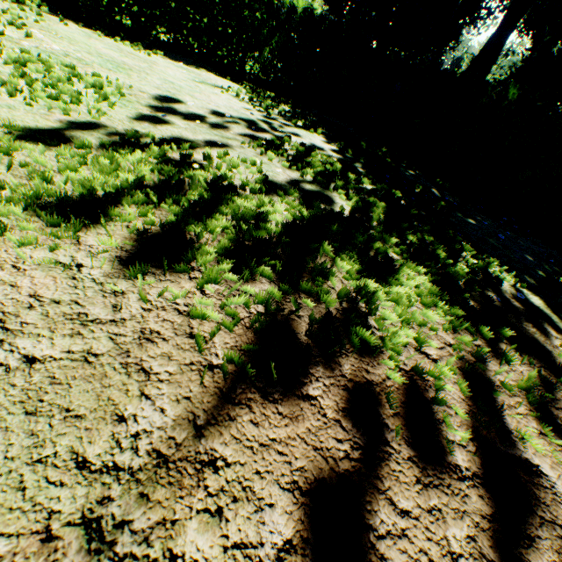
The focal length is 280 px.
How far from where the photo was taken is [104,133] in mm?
2750

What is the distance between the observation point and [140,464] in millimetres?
943

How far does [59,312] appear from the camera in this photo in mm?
1248

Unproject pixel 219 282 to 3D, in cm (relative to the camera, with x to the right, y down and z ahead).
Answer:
(-36, 1, 165)

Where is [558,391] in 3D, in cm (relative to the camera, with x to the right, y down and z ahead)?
(195, 77, 197)

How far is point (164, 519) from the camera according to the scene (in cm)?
86

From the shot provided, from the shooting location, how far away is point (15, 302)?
1.21 metres

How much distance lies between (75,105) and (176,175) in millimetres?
1782

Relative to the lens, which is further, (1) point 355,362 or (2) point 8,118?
(2) point 8,118

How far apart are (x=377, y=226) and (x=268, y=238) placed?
155 cm

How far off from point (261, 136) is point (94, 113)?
2123mm

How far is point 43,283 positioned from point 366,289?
1.86 m

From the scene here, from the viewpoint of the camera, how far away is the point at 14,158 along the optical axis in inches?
79.2

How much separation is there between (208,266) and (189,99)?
4.09m

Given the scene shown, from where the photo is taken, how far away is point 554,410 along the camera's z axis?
6.03ft

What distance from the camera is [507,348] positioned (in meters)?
2.19

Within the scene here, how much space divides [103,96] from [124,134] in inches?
37.8

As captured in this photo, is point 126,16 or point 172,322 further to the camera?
point 126,16

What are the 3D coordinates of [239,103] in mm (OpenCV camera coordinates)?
(-820, -3498, 5527)

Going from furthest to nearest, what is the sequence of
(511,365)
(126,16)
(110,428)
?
(126,16) → (511,365) → (110,428)

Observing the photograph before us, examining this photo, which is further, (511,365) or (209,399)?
(511,365)

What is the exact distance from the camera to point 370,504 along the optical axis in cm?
110

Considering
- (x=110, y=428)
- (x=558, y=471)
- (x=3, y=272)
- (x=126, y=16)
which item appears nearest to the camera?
(x=110, y=428)
